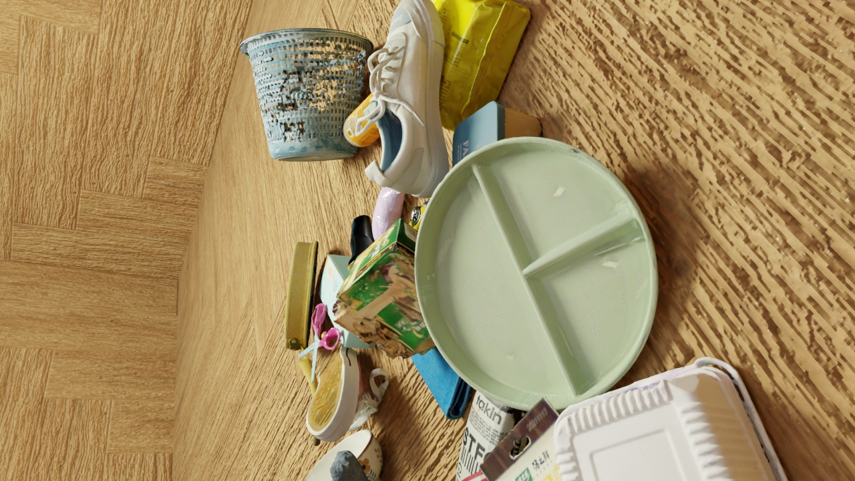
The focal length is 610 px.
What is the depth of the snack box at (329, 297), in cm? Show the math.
Edge pixels: (329, 254), (353, 348)
True size across the view ~ 15.0 cm
Size in the image = sqrt((353 - 329)**2 + (348 - 254)**2) = 97 px
Depth = focal length * true size / size in the image = 610 * 15.0 / 97 = 94.3 cm
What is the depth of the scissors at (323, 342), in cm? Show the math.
Edge pixels: (322, 303), (311, 383)
True size across the view ~ 12.3 cm
Size in the image = sqrt((322 - 311)**2 + (383 - 303)**2) = 81 px
Depth = focal length * true size / size in the image = 610 * 12.3 / 81 = 92.6 cm
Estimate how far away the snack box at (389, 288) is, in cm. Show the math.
Edge pixels: (396, 221), (396, 357)
True size across the view ~ 14.8 cm
Size in the image = 357 - 221 = 136 px
Depth = focal length * true size / size in the image = 610 * 14.8 / 136 = 66.4 cm
